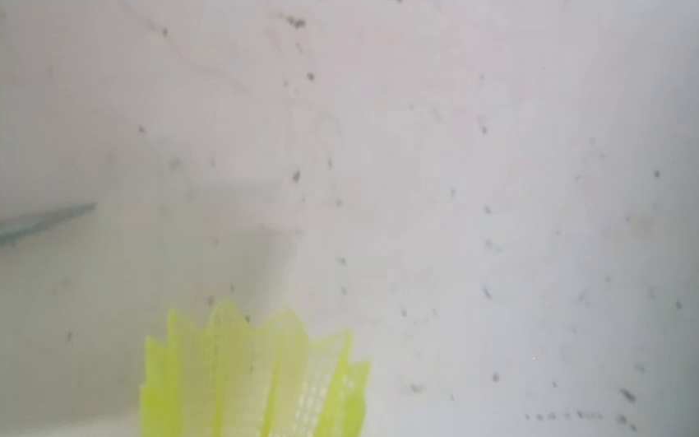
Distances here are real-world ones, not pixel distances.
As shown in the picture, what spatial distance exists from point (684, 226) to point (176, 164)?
0.13m

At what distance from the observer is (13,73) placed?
9.5cm

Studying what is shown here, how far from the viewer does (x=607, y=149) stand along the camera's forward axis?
148 mm

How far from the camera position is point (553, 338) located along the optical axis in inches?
5.81

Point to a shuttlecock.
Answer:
(253, 413)

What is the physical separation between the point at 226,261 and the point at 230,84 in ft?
0.11

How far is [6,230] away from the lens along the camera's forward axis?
96 mm

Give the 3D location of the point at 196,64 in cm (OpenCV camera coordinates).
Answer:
(-3.2, -2.9, 10.8)

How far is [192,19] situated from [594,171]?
101 millimetres

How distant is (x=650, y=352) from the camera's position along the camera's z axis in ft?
0.52

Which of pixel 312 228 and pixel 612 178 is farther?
pixel 612 178

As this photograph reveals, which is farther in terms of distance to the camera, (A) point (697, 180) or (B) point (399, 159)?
(A) point (697, 180)

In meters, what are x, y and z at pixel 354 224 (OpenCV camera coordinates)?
(0.000, 0.001, 0.125)

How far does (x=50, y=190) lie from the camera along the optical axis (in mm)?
99

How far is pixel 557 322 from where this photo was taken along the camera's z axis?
14.8cm

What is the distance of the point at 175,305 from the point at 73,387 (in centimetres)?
2.6

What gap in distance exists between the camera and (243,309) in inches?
4.60

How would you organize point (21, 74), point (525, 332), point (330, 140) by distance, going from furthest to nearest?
1. point (525, 332)
2. point (330, 140)
3. point (21, 74)
